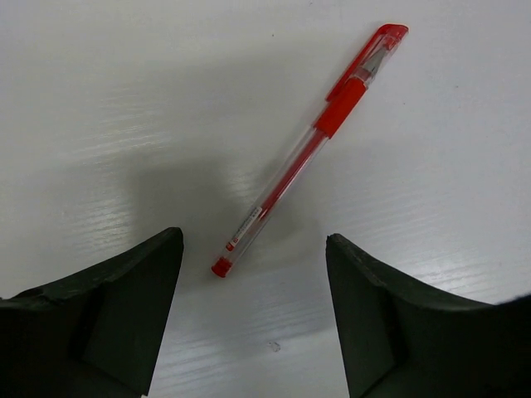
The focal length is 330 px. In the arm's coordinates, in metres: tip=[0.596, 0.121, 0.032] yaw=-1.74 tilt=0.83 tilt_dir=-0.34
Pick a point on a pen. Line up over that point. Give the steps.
Pen: at (311, 149)
Going straight down, the gripper lands at: (249, 234)
Gap right in the image: about 0.030 m
Gap up in the image: about 0.042 m
Image right, in the arm's axes = (cos(yaw), sin(yaw)) = (cos(-1.74), sin(-1.74)) = (-0.168, -0.986)
Image up, in the arm's axes = (-sin(yaw), cos(yaw)) = (0.986, -0.168)
Move = gap right * image right + gap up * image up = 0.030 * (-0.168, -0.986) + 0.042 * (0.986, -0.168) = (0.036, -0.037) m
New position = tip + move = (0.596, 0.121) + (0.036, -0.037) = (0.632, 0.084) m
Length of the move = sqrt(0.036^2 + (-0.037)^2) = 0.052 m
Lined up before the move (within 0.02 m)? 0.052 >= 0.02, so no
